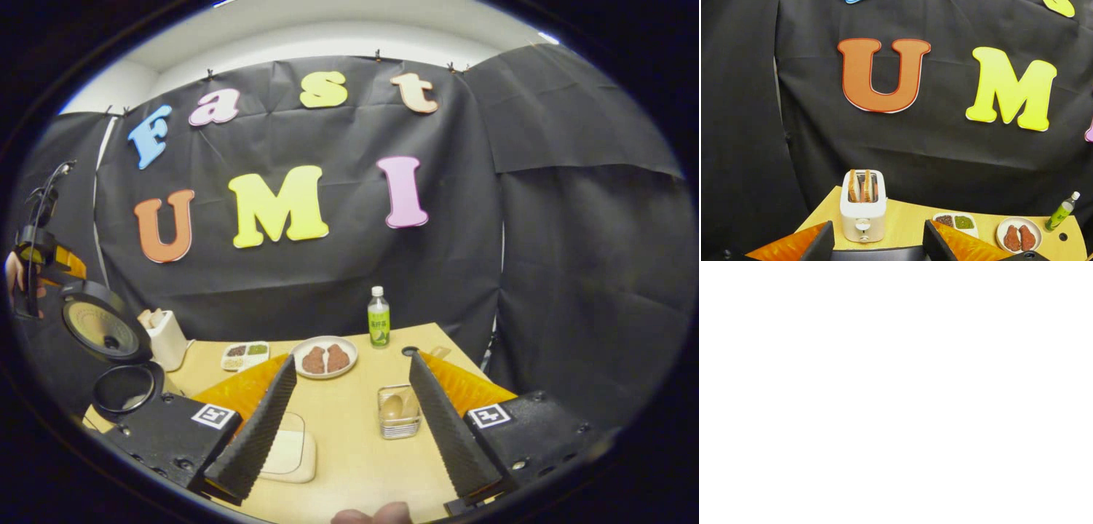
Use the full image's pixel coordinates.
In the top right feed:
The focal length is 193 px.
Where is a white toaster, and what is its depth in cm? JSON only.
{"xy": [863, 207], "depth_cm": 42.7}
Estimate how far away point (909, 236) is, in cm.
49.6
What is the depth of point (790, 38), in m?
0.578
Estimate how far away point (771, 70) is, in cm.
60.2
